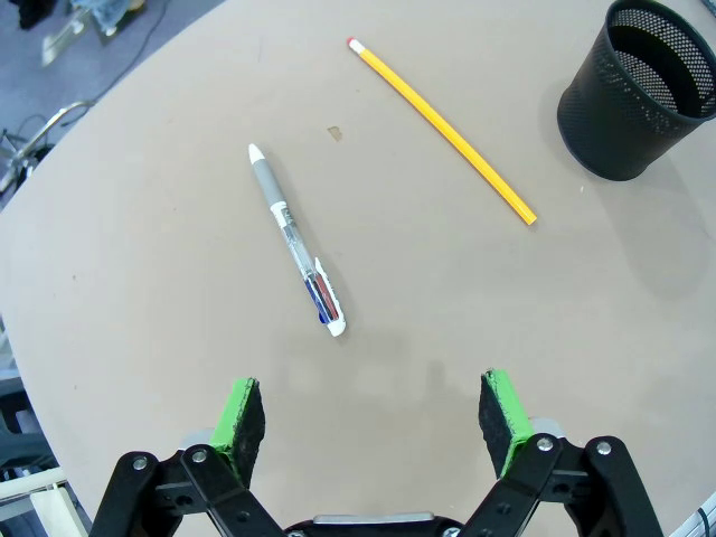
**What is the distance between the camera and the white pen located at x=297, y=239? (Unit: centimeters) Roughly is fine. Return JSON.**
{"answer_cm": 26}

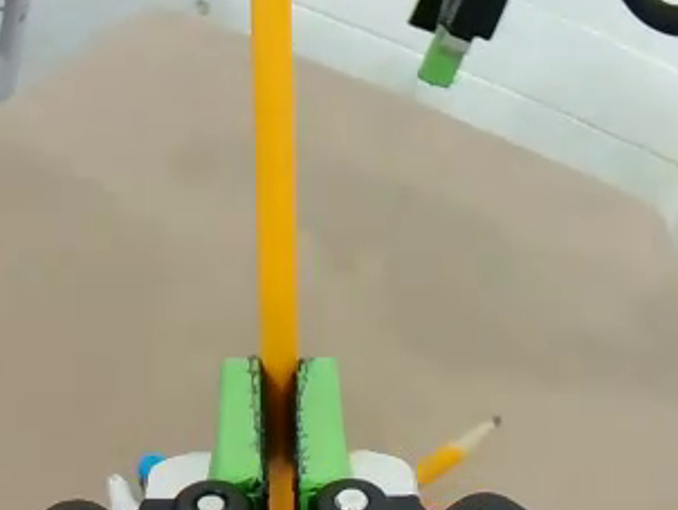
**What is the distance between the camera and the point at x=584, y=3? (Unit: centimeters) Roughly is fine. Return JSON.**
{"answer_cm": 155}

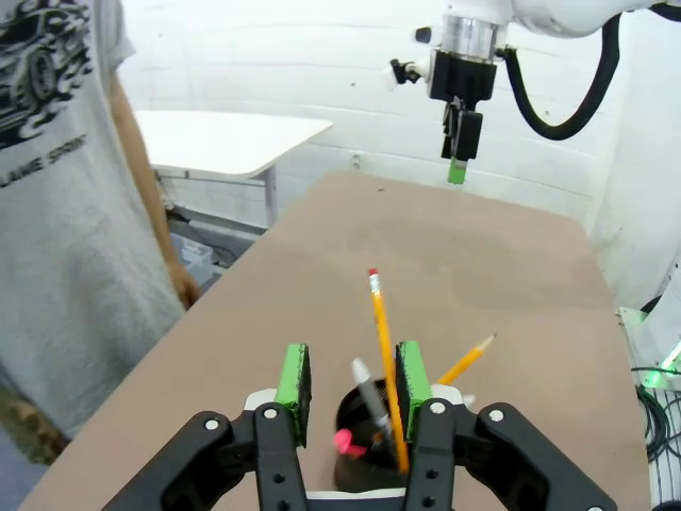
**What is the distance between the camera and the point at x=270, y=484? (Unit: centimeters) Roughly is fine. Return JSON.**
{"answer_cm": 8}

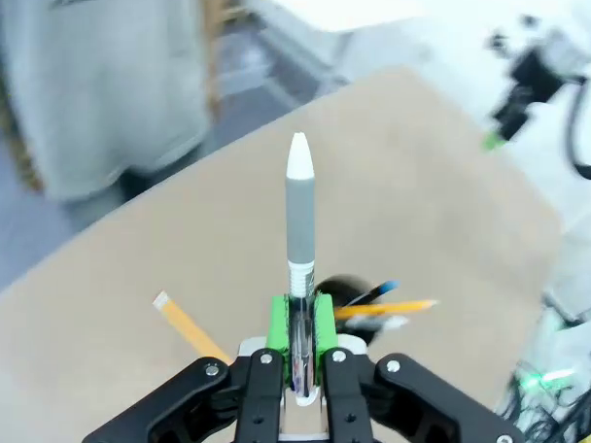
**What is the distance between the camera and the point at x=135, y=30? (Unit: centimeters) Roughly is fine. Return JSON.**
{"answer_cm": 36}

